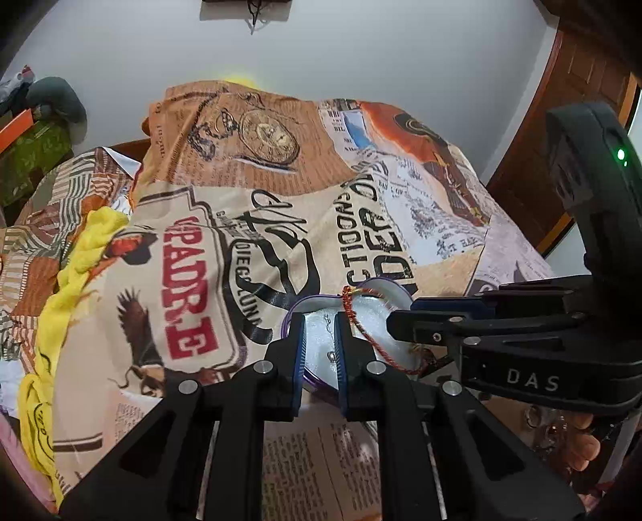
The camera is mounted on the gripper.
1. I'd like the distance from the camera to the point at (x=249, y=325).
17.4 cm
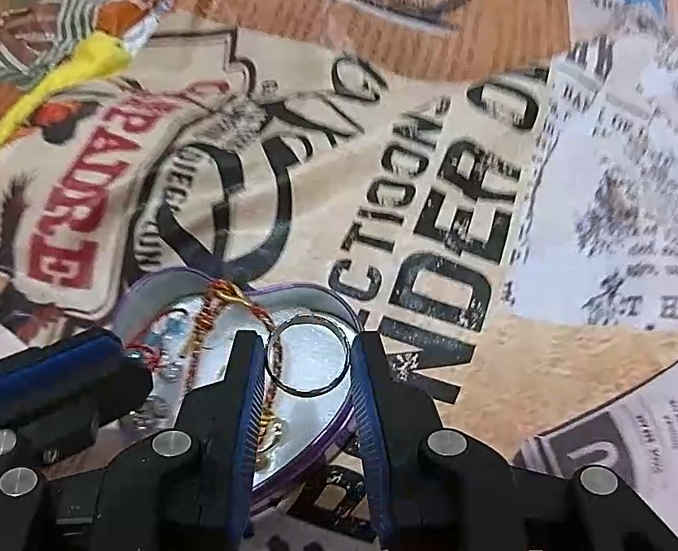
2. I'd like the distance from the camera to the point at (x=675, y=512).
12.6 cm
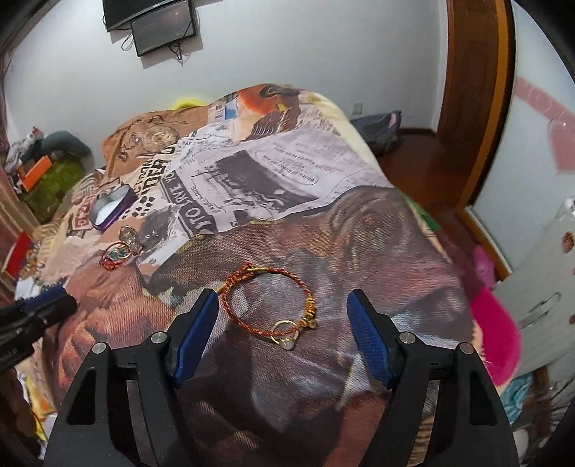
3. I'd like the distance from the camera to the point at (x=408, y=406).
4.1 cm
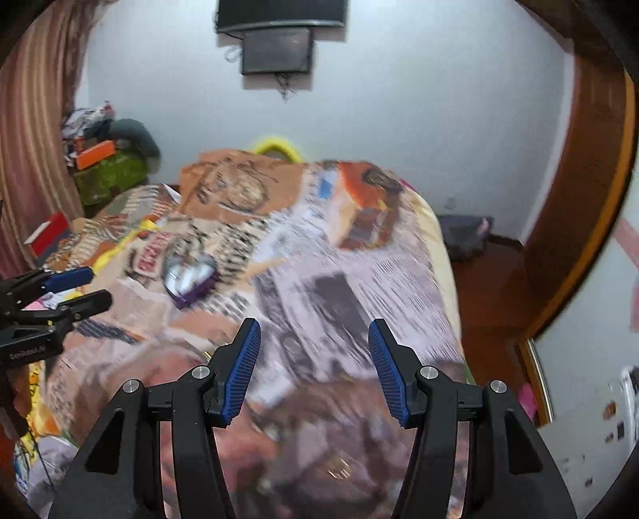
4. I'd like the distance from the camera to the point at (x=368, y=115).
120.8 cm
